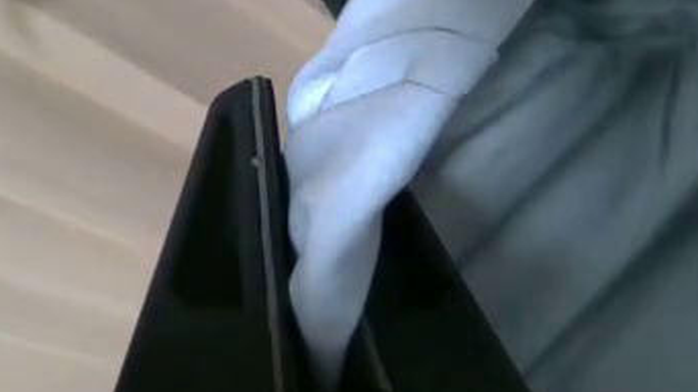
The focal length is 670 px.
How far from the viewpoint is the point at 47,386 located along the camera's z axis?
1.20 metres

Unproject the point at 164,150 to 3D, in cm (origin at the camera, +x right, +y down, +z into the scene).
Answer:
(-24.2, -6.0, 84.6)

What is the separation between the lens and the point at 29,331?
1051mm

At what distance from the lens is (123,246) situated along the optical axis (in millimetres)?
960

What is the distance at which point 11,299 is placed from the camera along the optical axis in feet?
3.19

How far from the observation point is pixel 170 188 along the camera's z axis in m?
0.90

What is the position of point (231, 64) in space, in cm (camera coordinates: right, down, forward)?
(-13.9, -15.7, 77.0)

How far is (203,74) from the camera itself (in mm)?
768

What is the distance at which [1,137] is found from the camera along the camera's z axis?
29.07 inches

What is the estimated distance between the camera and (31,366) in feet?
3.71

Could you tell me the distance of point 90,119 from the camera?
2.521ft
